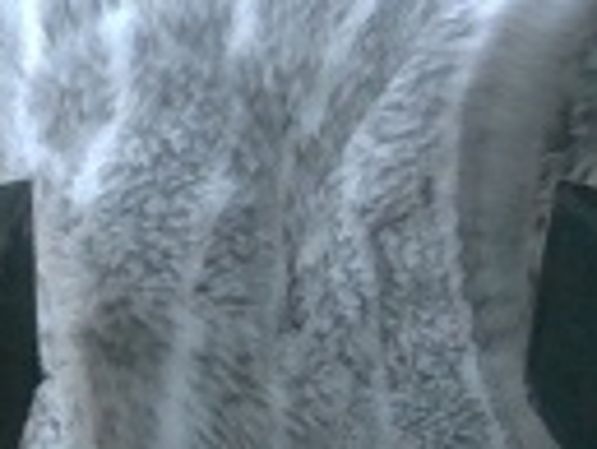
Question: How far away does the cloth at <252, 11> sit from the point where this was shot? No need to be exact.
Answer: About 172 mm.

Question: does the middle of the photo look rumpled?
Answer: yes, it's full of folds and creases.

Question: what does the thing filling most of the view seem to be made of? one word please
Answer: fabric

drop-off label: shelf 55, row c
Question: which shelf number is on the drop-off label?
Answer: shelf 55

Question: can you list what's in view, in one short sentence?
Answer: there's a fuzzy grey cloth and a dark gripper finger at each side.

Question: closer one? the point at <571, 39> / the point at <43, 159>
Answer: The point at <571, 39>.

